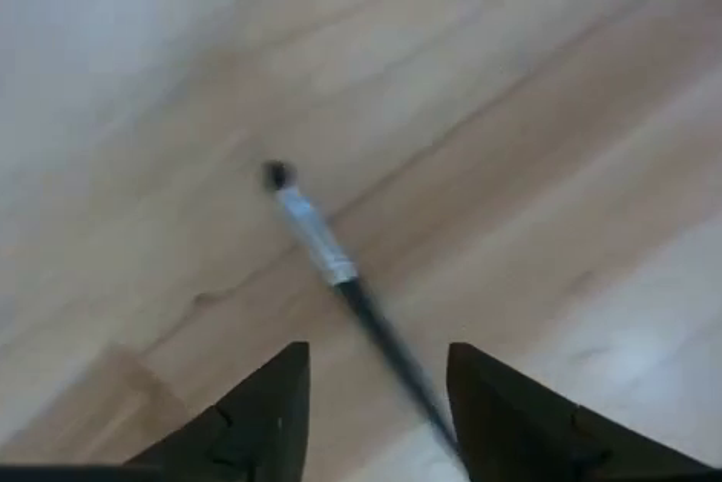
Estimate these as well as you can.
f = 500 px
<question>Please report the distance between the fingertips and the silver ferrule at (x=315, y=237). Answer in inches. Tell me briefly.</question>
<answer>About 1.7 in from the silver ferrule at (x=315, y=237).</answer>
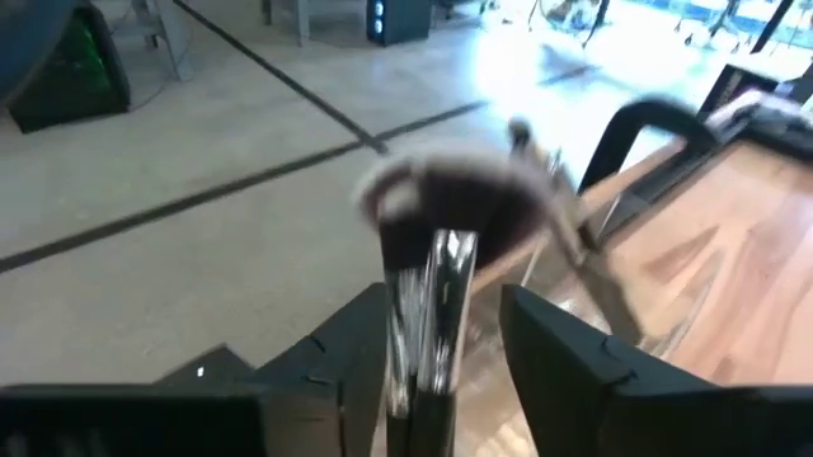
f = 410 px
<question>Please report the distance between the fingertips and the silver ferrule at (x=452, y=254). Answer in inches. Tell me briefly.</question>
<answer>About 0.7 in from the silver ferrule at (x=452, y=254).</answer>
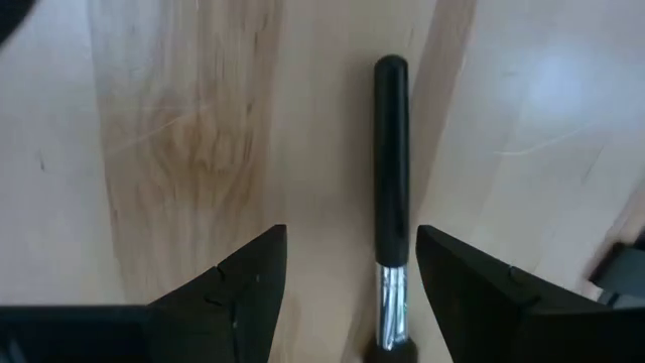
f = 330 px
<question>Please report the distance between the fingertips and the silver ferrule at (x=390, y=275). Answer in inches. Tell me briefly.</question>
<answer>About 1.1 in from the silver ferrule.</answer>
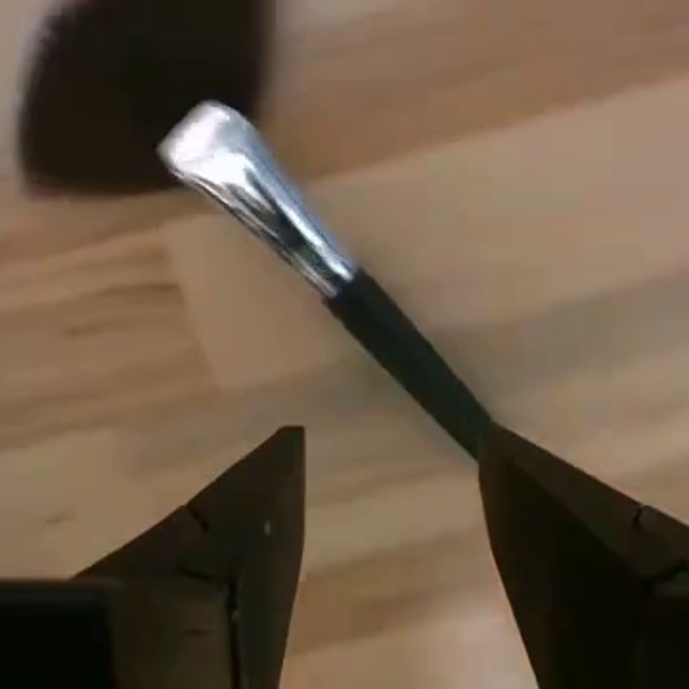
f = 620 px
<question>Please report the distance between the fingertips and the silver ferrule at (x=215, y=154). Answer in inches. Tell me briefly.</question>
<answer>About 3.0 in from the silver ferrule.</answer>
